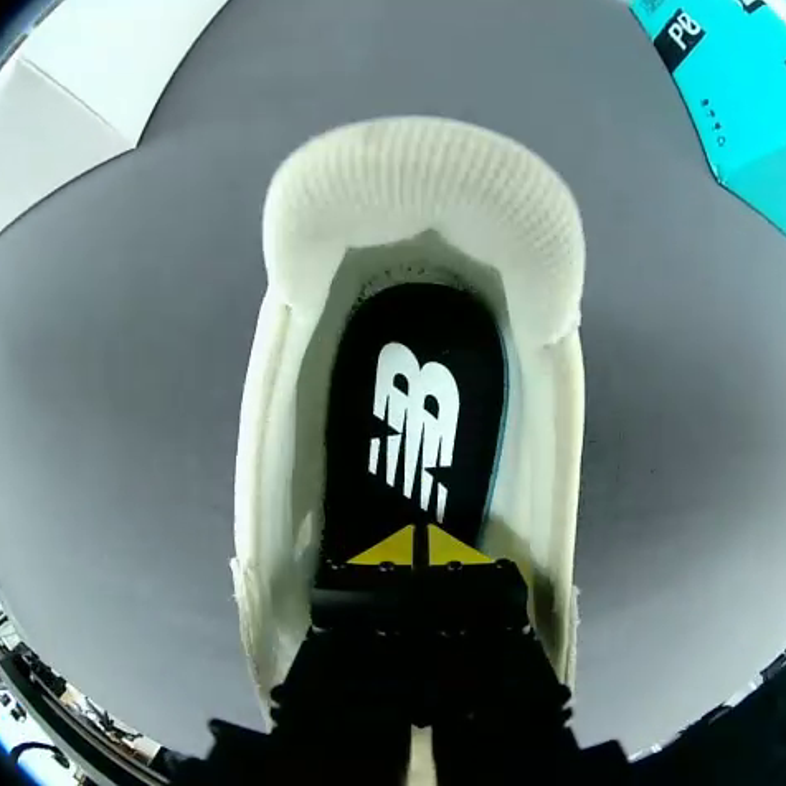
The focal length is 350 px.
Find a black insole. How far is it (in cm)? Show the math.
Position in the image: (418, 374)
Endpoints: (327, 421), (499, 428)
Apparent span = √((499 - 327)² + (428 - 421)²) = 172 px
Physical span ≈ 6.1 cm
Distance from the camera = focal length × physical span / apparent span = 350 × 6.1 / 172 = 12.4 cm
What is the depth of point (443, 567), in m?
0.077
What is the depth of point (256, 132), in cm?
13.1
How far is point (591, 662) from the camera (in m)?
0.176
